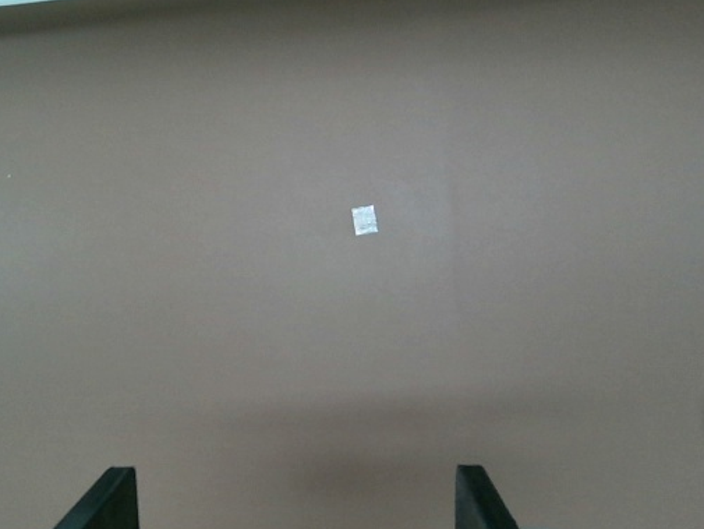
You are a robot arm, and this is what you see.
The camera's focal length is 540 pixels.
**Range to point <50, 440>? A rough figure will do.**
60 centimeters

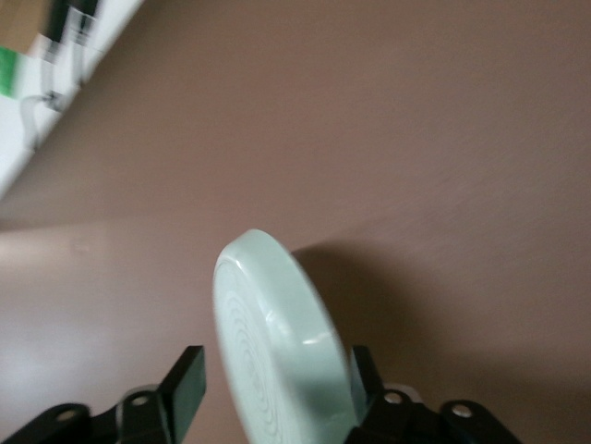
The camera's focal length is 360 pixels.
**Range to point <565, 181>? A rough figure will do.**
18 centimeters

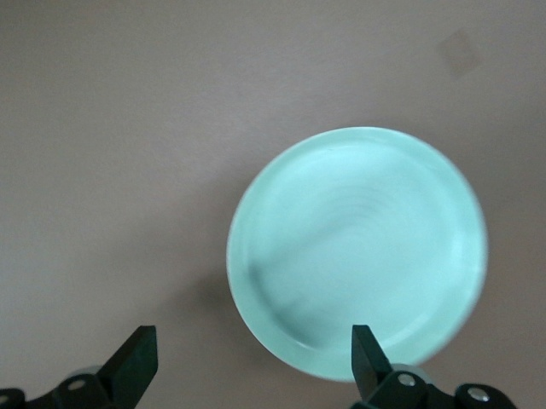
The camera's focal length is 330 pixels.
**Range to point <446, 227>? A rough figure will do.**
25 centimeters

